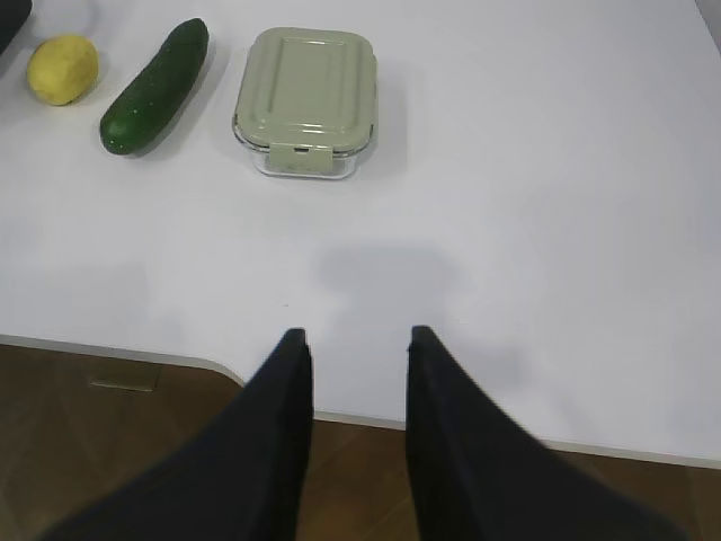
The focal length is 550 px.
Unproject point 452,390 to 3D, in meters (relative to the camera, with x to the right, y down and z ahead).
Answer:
(0.014, 0.023, 0.090)

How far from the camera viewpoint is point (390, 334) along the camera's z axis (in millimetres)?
375

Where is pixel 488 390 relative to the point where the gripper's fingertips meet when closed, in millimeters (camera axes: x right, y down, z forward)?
(82, 65, 237)

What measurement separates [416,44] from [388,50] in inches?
1.26

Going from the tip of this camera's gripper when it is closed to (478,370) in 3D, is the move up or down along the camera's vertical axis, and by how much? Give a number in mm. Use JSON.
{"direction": "down", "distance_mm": 54}

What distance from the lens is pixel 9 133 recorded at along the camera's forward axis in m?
0.44

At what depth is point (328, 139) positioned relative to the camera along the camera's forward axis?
40.1cm

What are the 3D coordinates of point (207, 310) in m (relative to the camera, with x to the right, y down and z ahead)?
(-0.104, 0.041, 0.371)

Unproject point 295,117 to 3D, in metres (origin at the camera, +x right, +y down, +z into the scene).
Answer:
(-0.049, -0.097, 0.406)

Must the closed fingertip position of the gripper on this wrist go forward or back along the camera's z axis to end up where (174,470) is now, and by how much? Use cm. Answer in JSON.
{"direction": "back", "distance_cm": 5.2}

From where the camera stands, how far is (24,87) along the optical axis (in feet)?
1.54

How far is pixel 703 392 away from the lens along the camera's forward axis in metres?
0.37

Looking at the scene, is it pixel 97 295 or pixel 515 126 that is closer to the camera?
pixel 97 295

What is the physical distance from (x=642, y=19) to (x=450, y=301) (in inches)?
18.09

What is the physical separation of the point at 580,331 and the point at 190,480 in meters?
0.37

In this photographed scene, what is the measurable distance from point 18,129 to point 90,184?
87mm

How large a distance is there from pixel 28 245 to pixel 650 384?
433mm

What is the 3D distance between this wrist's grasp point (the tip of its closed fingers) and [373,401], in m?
0.24

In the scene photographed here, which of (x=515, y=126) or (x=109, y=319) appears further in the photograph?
(x=515, y=126)

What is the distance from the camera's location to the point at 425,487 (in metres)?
0.10

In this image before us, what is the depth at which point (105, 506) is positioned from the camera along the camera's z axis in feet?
0.20

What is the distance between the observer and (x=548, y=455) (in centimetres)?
7.3

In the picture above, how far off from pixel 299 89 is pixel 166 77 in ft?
0.37

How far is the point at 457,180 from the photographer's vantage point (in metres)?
0.46
